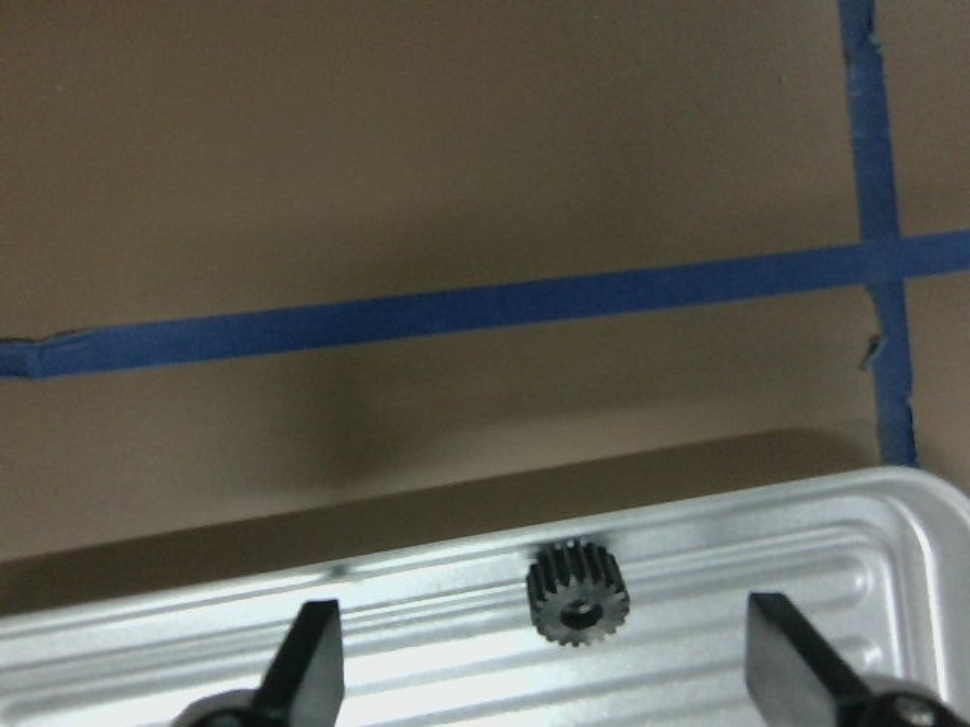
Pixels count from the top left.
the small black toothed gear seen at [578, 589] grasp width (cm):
2
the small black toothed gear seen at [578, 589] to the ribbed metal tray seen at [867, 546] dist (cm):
8
